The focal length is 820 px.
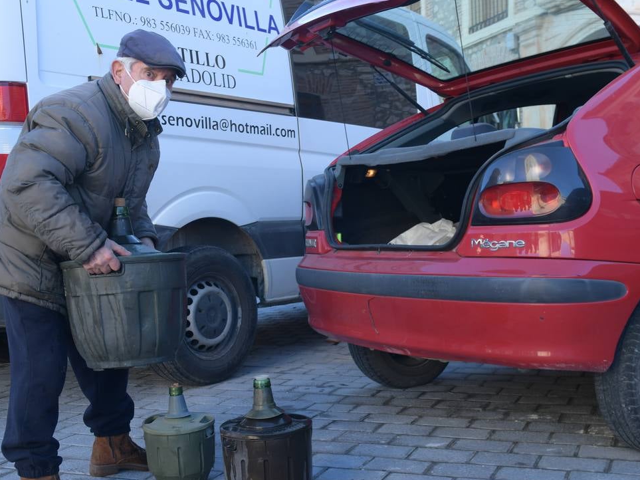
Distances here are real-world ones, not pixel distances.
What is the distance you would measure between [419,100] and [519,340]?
12.4ft

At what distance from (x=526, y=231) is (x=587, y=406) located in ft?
4.70

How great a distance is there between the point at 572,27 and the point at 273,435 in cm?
237

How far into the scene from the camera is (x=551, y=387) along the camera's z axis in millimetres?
4457

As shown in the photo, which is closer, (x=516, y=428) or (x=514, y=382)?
(x=516, y=428)

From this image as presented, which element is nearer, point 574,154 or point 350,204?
point 574,154

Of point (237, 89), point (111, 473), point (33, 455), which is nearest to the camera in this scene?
point (33, 455)

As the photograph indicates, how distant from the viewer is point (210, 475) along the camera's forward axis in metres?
3.27

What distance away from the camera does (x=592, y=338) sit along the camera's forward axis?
9.67ft

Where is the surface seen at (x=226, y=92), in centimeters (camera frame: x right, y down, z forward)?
(-57, -91, 504)

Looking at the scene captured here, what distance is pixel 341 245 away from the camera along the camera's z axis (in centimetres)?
395

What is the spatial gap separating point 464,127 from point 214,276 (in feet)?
5.74

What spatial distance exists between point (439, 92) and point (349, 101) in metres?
1.45

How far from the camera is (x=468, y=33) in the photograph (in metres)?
4.20

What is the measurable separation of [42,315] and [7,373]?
3089 mm

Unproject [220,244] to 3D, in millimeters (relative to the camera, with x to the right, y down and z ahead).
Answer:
(-642, 32, 5238)

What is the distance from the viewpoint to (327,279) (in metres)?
3.85

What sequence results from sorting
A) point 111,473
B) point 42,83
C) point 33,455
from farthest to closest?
1. point 42,83
2. point 111,473
3. point 33,455

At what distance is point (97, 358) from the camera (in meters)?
2.78

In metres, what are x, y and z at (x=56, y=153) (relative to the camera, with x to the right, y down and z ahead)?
(-0.89, -0.29, 2.75)

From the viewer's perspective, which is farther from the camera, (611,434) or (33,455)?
(611,434)

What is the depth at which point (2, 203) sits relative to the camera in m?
2.84

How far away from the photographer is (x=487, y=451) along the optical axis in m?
3.42
